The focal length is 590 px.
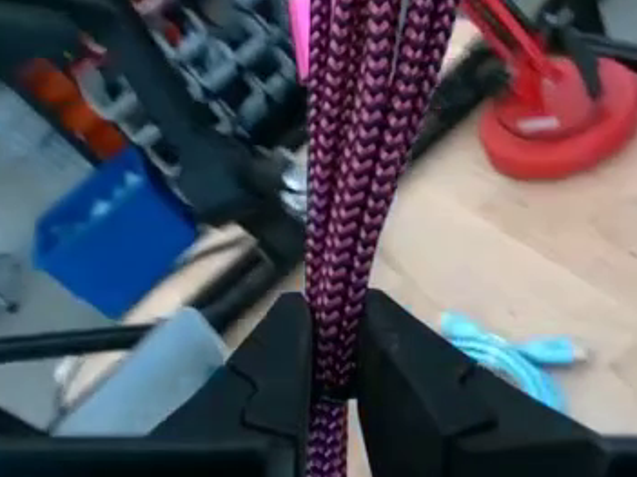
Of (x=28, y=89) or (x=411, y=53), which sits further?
(x=28, y=89)

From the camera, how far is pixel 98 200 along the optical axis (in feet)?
7.940

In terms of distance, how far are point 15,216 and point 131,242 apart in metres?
1.834

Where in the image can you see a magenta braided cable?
(362,100)

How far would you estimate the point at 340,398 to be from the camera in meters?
0.103

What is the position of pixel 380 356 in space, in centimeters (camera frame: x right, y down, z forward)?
(0.8, 1.6, 8.1)

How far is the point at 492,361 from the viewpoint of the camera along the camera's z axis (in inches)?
17.95

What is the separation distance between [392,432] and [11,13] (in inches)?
9.23

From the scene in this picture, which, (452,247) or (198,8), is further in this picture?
(198,8)

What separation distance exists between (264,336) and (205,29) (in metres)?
2.189

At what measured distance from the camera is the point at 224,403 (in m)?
0.064

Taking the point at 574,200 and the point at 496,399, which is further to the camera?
the point at 574,200

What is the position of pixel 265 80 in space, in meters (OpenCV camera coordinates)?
(-0.209, -0.620, 2.269)

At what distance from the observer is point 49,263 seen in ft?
7.072

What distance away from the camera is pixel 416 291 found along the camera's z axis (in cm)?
56.0

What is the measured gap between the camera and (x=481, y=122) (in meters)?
0.620

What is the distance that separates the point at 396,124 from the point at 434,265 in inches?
19.29

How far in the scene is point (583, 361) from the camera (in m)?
0.439
